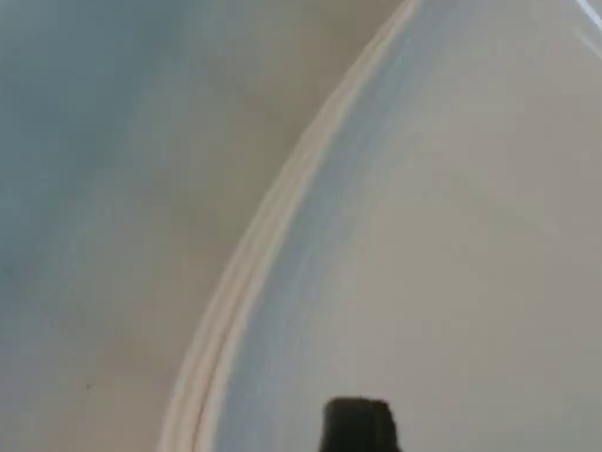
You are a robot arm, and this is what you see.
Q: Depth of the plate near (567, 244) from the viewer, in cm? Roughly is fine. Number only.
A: 29
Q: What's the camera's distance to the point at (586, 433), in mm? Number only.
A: 282
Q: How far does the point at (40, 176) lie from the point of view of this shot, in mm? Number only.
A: 244
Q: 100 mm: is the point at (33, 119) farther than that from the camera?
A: Yes
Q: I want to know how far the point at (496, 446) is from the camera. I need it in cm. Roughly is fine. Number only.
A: 26
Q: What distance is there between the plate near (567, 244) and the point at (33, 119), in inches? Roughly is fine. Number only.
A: 6
